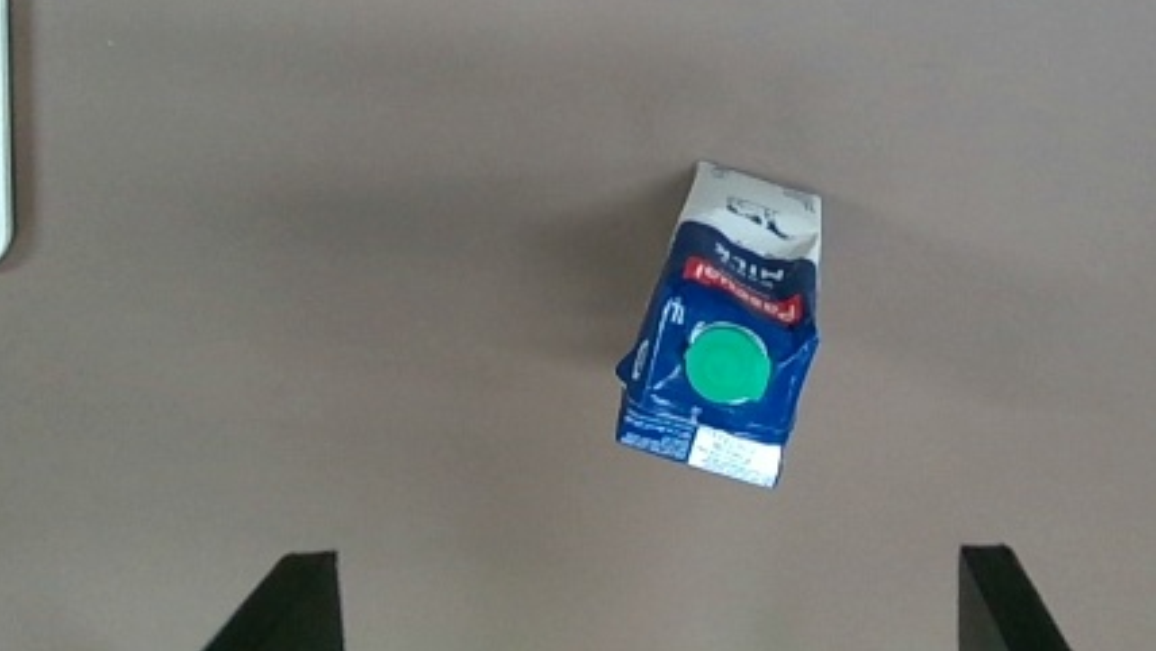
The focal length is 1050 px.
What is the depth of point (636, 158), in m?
0.61
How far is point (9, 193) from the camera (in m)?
0.63
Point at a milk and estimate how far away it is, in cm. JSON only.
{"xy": [727, 333], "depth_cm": 42.6}
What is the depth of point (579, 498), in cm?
67.2
